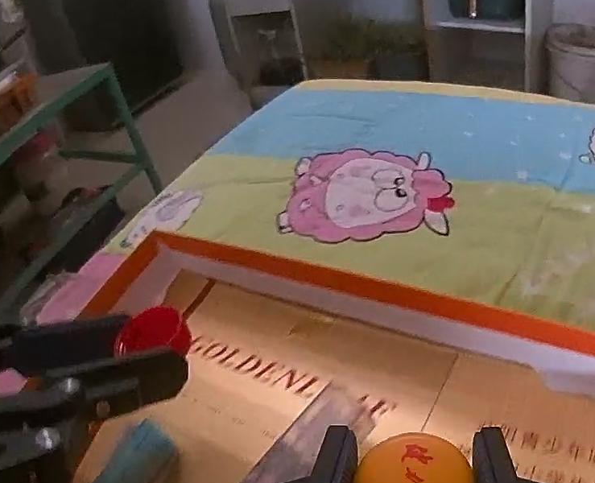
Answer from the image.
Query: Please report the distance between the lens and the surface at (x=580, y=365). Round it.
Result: 7 in or so.
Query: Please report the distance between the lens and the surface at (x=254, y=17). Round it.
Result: 73 in or so.
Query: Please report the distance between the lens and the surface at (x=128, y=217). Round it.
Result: 67 in or so.
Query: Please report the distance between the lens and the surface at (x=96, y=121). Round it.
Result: 97 in or so.
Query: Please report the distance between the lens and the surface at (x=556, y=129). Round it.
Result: 13 in or so.
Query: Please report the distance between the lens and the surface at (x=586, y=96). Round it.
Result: 52 in or so.
